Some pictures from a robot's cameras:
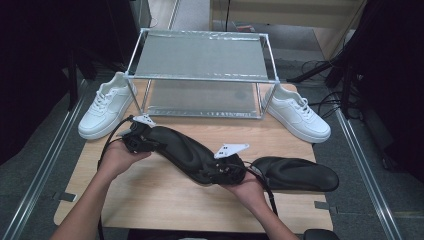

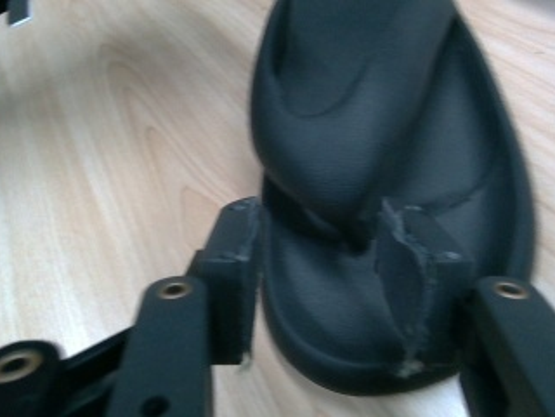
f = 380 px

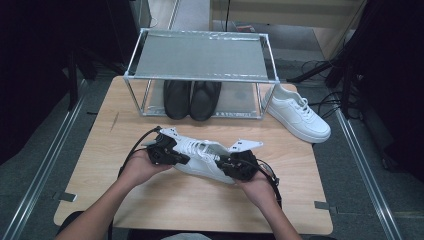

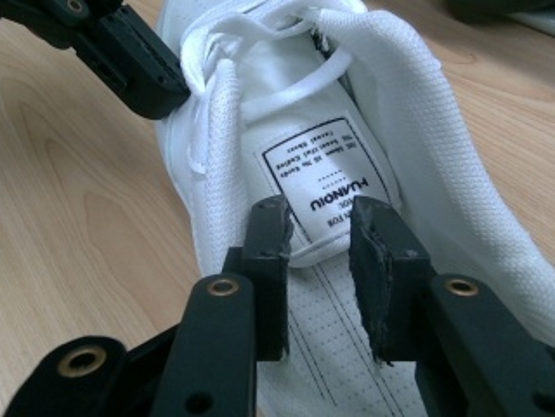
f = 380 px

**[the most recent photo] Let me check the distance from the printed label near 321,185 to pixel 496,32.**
7.4 inches

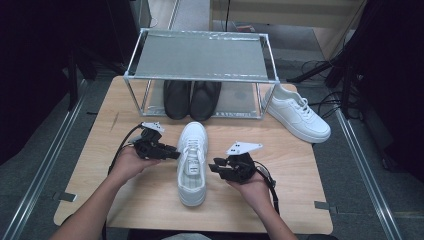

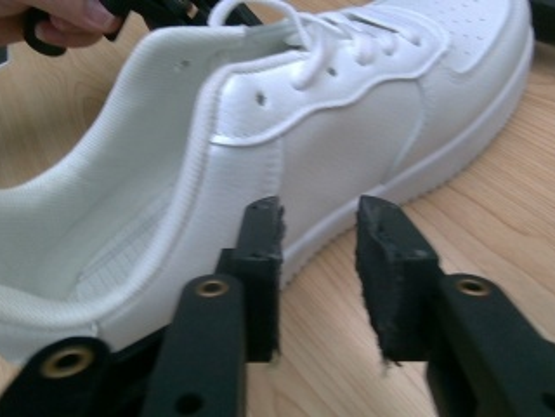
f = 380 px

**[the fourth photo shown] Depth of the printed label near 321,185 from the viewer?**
5.3 inches

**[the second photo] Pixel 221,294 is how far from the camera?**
2.9 inches

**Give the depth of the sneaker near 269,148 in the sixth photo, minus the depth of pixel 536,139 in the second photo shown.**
-2.5 inches

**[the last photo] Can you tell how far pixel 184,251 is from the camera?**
4.4 inches

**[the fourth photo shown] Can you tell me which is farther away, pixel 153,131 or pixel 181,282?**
pixel 153,131

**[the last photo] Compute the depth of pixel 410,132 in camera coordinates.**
5.9 inches

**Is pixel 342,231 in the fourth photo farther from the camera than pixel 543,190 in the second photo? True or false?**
false

